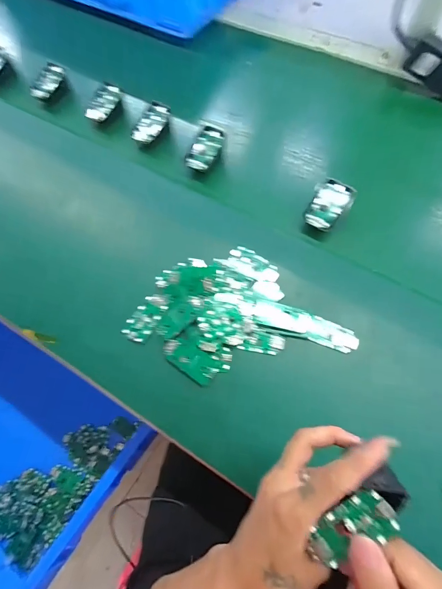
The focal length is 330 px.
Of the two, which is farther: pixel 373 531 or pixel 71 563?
pixel 71 563

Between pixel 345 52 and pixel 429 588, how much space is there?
2.523 ft

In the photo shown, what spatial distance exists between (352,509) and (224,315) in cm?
22.6

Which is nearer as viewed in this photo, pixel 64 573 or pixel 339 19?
pixel 339 19

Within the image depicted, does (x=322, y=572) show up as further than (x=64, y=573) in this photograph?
No

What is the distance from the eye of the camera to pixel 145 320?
418 millimetres

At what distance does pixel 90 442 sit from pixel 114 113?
2.166 feet

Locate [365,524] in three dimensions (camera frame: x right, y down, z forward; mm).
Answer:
(101, 161, 230)

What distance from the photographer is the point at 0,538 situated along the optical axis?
2.147 feet

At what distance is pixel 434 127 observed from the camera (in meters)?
0.667

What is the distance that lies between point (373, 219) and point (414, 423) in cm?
63.4

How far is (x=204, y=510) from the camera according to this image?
0.464 meters

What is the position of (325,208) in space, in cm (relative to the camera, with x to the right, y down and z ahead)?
(14.2, -11.7, 44.9)

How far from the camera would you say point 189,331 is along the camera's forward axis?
0.399 meters

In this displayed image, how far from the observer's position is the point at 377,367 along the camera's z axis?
379mm

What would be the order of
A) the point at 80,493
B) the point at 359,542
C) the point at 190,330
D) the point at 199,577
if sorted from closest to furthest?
the point at 359,542
the point at 199,577
the point at 190,330
the point at 80,493

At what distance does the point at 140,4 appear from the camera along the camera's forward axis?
0.638 metres

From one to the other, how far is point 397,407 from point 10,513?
75.3 centimetres

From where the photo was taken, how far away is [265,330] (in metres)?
0.397

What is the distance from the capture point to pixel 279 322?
15.71 inches

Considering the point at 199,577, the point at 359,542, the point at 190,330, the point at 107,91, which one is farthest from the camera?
the point at 107,91

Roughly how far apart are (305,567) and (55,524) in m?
0.627

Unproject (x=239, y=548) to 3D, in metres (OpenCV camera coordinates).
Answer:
(0.015, 0.198, 0.257)
